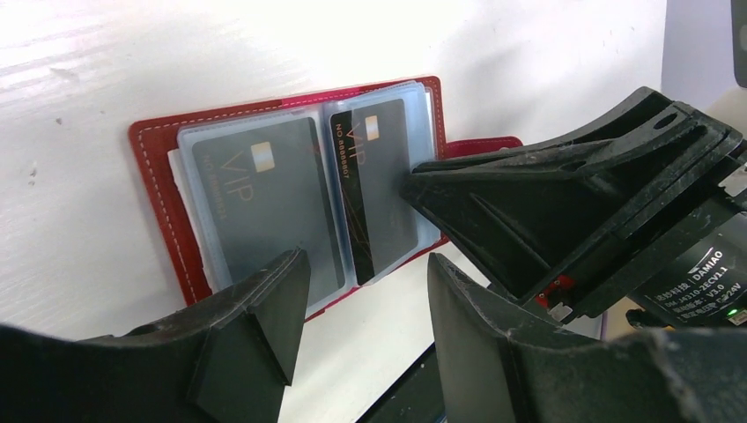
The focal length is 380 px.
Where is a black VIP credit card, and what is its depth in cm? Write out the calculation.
Position in the image: (260, 169)
Edge pixels: (217, 230), (330, 206)
Apparent size = √((330 - 217)² + (230 - 206)²) = 116 px
Actual size ≈ 4.9 cm
Distance = focal length × actual size / apparent size = 380 × 4.9 / 116 = 16.1 cm
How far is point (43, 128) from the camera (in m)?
0.11
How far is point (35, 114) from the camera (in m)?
0.11
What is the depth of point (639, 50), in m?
0.45
